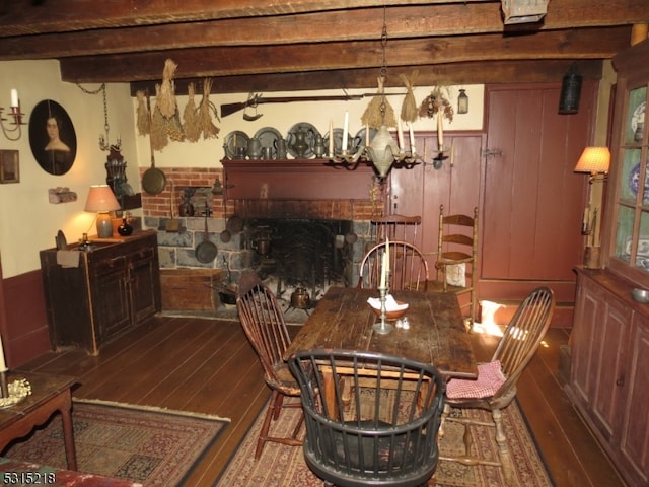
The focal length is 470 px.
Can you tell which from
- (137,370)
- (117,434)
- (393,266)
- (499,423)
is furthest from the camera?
(393,266)

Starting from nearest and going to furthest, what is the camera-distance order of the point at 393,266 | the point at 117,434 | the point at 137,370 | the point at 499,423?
1. the point at 499,423
2. the point at 117,434
3. the point at 137,370
4. the point at 393,266

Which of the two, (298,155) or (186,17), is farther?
(298,155)

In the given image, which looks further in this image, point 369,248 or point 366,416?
point 369,248

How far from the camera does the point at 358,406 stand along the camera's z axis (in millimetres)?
1807

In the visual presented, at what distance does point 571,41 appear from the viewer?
11.3 feet

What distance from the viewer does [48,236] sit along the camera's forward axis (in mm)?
4035

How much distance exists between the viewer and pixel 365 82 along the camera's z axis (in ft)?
14.9

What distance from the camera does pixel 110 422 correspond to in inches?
116

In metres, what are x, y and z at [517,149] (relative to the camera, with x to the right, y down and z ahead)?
(1.92, -0.93, 4.64)

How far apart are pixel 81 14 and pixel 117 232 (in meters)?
2.54

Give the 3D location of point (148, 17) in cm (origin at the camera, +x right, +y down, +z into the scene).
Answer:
(-95, -122, 253)

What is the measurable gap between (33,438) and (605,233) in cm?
371

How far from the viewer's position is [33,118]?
3.86m

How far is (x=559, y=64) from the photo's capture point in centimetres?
430

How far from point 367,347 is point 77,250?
291 cm

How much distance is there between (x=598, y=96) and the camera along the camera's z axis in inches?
173

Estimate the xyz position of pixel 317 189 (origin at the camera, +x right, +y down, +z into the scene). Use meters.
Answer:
(-0.07, -0.58, 4.99)

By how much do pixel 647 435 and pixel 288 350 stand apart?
5.65 ft

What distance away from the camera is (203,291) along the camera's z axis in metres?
4.98

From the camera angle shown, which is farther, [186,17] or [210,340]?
[210,340]

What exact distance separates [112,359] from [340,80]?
3272 millimetres

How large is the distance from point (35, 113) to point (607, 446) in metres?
4.71
